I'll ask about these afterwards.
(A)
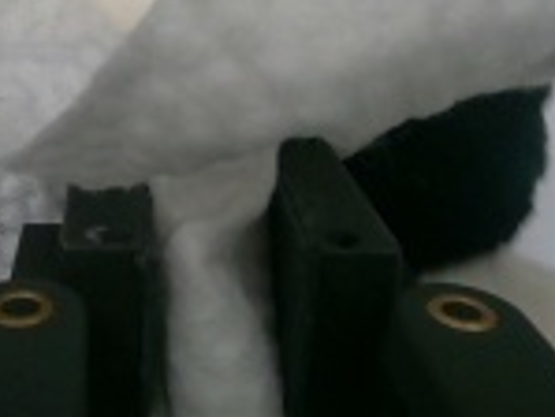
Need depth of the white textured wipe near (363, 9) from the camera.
~78 millimeters
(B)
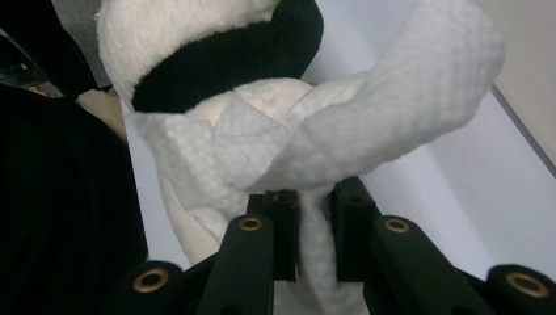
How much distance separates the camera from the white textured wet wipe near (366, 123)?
~72 millimeters
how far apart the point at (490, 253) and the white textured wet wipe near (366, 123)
~209 millimeters
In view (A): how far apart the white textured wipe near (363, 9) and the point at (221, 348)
~36 millimeters
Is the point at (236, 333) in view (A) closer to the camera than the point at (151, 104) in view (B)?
Yep
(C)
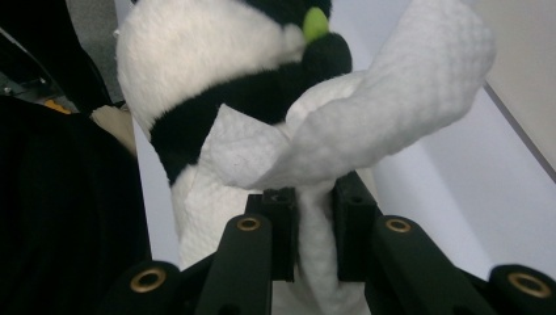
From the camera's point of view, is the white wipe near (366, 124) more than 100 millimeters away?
Nope
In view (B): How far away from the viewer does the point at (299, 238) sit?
~85 millimeters
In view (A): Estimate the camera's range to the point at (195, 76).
~78 millimeters
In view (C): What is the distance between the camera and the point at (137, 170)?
~371 millimeters
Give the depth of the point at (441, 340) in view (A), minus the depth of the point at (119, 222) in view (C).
-247 millimeters
